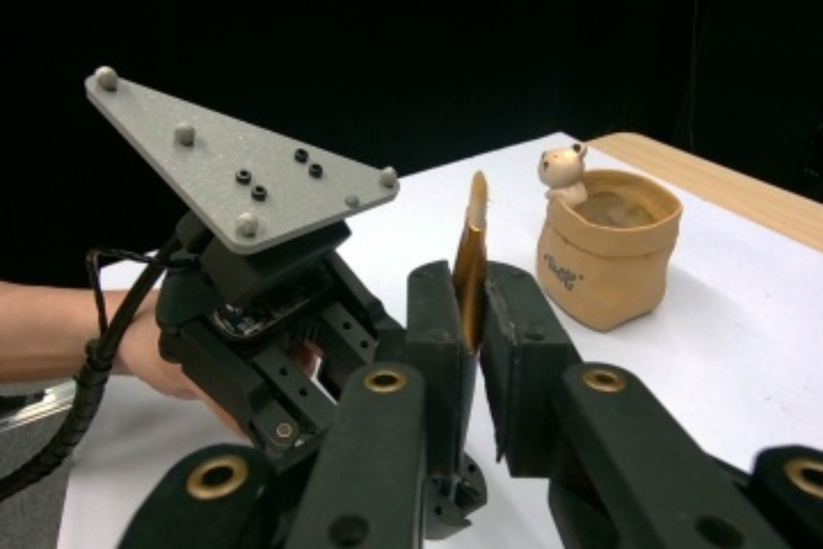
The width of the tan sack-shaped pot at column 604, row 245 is 7.4 cm.
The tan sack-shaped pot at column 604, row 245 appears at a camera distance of 27.4 cm.
